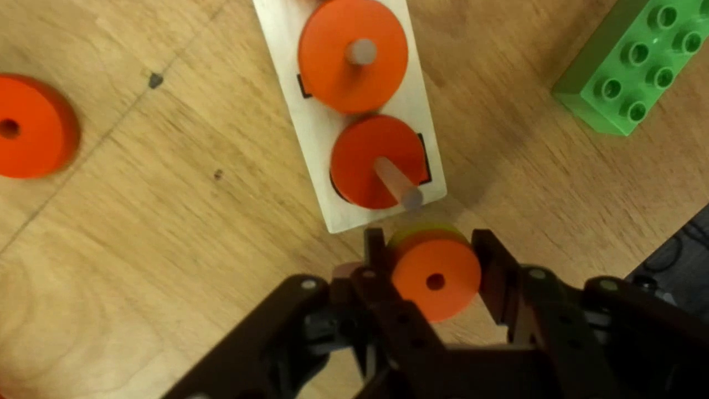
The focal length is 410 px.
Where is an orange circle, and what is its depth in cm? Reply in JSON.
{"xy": [443, 300], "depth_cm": 15.6}
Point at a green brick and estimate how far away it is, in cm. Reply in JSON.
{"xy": [620, 78], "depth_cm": 16.3}
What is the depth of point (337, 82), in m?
0.133
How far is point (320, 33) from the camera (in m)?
0.127
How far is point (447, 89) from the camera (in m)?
0.172
